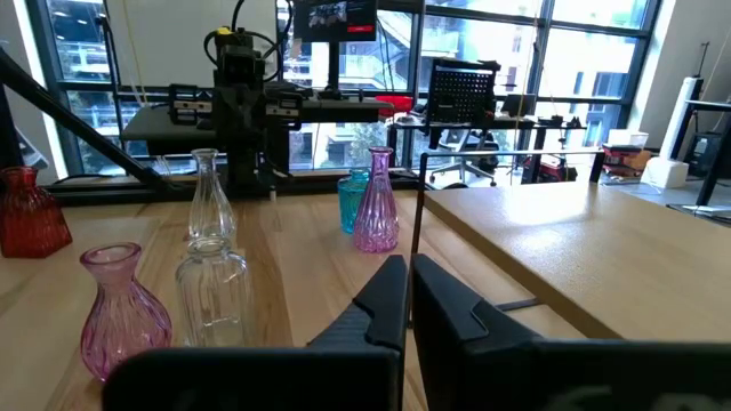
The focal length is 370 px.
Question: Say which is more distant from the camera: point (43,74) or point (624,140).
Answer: Point (624,140)

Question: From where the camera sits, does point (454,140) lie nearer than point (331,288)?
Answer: Nope

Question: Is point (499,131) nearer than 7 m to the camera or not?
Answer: Yep

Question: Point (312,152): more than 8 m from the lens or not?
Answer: Nope

